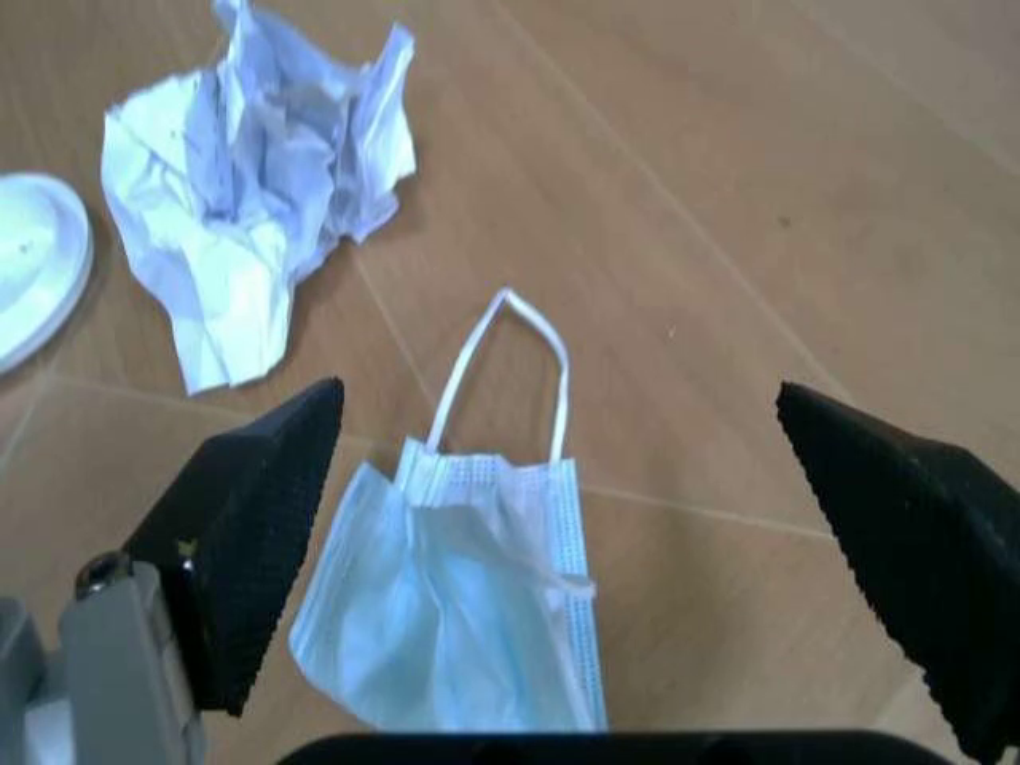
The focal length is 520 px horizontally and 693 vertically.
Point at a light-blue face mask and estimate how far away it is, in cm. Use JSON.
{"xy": [462, 639], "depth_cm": 18.6}
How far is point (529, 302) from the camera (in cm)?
25.8
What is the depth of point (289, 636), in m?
0.192
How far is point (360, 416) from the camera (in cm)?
24.2
